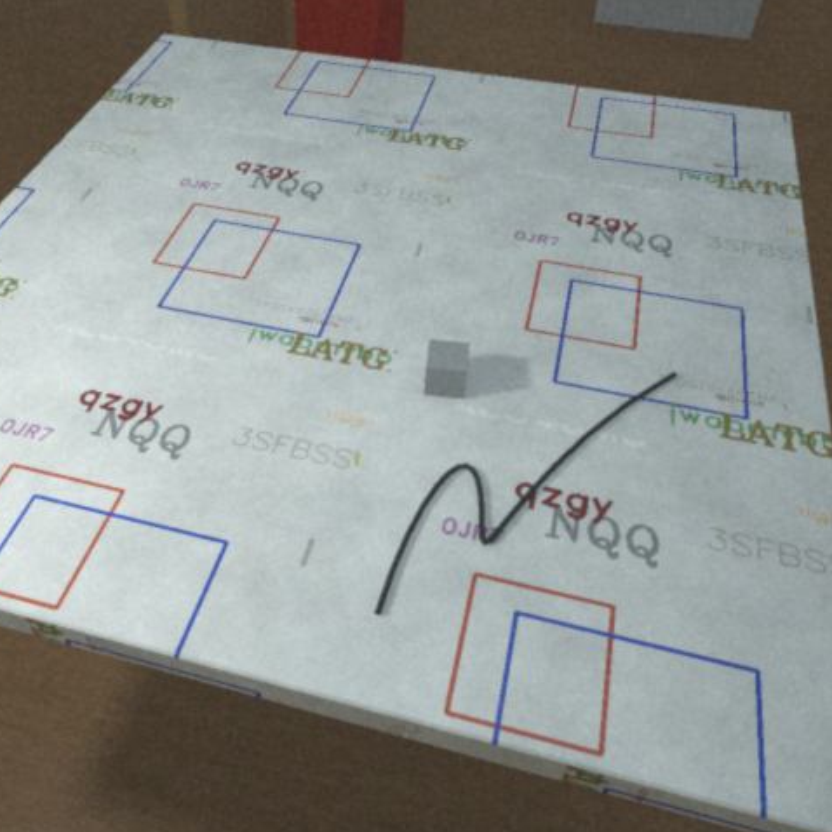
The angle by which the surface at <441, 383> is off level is 90 deg.
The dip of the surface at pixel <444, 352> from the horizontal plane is 0 deg.
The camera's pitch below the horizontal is 48 deg.
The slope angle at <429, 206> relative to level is 0 deg.
